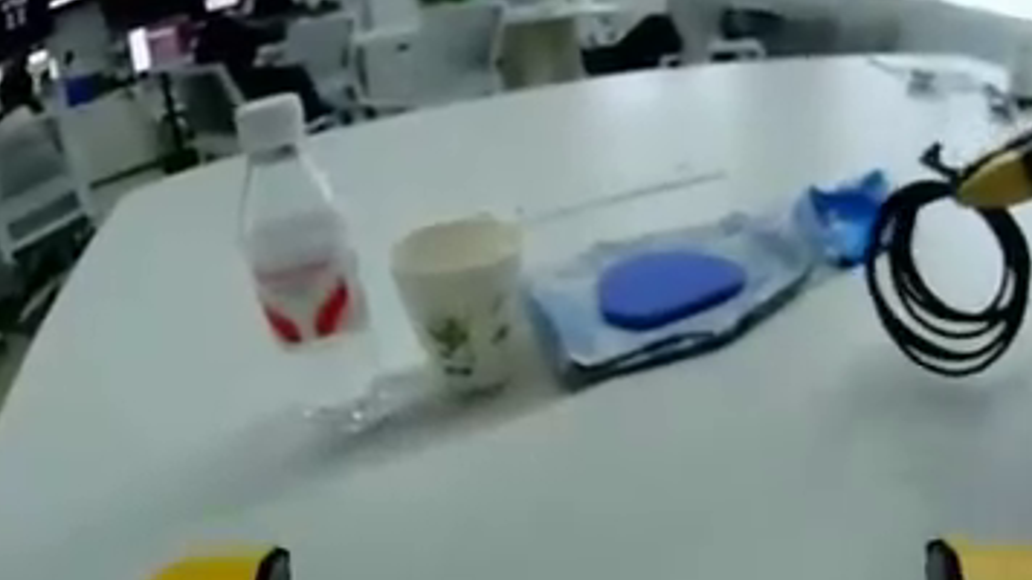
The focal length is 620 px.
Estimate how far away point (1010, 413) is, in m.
0.285
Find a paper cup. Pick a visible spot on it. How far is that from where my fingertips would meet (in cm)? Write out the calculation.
Where the fingertips would meet: pixel (576, 527), depth ≈ 12.4 cm
Paper cup: pixel (462, 300), depth ≈ 30.4 cm
Ahead = object depth - fingertip depth = 30.4 - 12.4 = 18.0 cm
Right of the fingertips ≈ -6.1 cm
Down from the fingertips ≈ -4.6 cm
Distance = sqrt(ahead^2 + right^2 + down^2) = sqrt(18.0^2 + (-6.1)^2 + (-4.6)^2) = 19.6 cm
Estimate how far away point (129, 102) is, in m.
3.156
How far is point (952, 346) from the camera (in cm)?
32.6
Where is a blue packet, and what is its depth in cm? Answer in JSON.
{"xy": [850, 210], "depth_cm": 49.8}
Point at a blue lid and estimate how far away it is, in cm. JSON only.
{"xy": [665, 291], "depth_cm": 40.3}
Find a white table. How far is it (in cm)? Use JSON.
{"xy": [587, 506], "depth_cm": 26.5}
